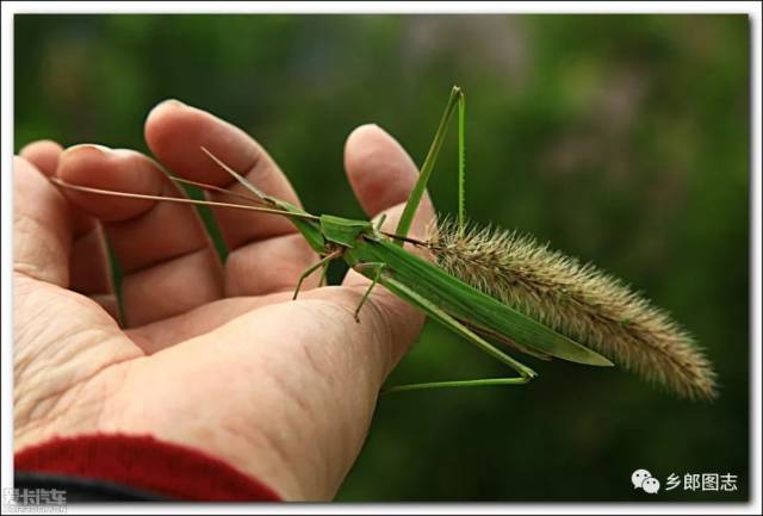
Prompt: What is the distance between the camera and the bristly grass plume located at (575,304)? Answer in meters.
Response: 0.191m

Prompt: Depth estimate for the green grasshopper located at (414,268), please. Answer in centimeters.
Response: 19.5cm

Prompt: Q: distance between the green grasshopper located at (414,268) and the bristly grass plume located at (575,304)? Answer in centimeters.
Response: 3.3cm

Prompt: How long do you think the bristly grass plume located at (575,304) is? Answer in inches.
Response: 2.5in

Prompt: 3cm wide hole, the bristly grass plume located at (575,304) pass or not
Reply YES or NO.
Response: YES

